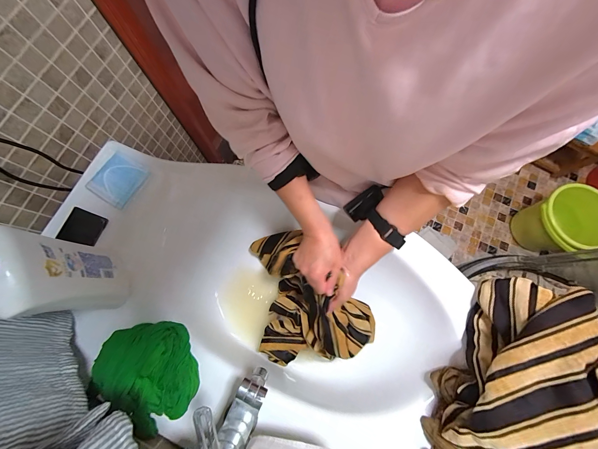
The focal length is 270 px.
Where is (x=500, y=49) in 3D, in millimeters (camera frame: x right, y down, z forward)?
(141, -122, 188)

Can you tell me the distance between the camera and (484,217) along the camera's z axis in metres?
1.560

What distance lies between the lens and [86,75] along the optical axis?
611mm

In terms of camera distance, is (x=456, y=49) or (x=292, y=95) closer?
(x=456, y=49)

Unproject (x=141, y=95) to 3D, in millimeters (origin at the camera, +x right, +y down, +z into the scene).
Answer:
(-448, -367, 763)

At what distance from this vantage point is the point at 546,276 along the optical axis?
1438mm

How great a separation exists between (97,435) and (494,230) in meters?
1.840

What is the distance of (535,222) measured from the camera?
1.387m

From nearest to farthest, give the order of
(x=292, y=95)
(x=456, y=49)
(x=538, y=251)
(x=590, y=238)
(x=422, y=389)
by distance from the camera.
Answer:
(x=456, y=49) → (x=292, y=95) → (x=422, y=389) → (x=590, y=238) → (x=538, y=251)

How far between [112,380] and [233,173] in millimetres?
408

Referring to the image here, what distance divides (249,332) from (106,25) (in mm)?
763

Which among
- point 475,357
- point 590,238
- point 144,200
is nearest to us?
point 475,357

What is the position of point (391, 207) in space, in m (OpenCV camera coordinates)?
(0.145, -0.027, 0.422)

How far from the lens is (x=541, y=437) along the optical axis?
1.120 feet

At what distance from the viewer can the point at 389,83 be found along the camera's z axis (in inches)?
9.31

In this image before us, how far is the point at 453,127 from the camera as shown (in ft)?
0.851

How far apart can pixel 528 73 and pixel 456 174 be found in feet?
0.534

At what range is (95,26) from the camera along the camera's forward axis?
58.5 cm

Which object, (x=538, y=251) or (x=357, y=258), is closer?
(x=357, y=258)

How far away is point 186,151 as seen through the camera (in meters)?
1.089

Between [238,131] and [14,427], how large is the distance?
417mm

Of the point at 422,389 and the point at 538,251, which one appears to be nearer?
the point at 422,389

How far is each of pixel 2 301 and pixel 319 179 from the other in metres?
0.451
